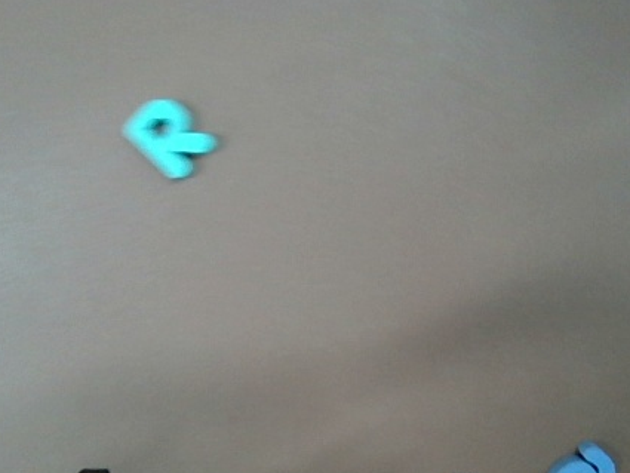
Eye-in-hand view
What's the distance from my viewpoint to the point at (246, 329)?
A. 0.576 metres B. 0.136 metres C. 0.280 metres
C

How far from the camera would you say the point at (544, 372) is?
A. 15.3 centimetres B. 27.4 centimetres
B

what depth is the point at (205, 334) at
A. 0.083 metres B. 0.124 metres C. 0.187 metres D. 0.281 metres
D

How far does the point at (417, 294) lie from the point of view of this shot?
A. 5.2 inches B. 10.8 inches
B

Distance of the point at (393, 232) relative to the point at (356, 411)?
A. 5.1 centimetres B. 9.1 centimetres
B

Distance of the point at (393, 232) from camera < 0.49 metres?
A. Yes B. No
A

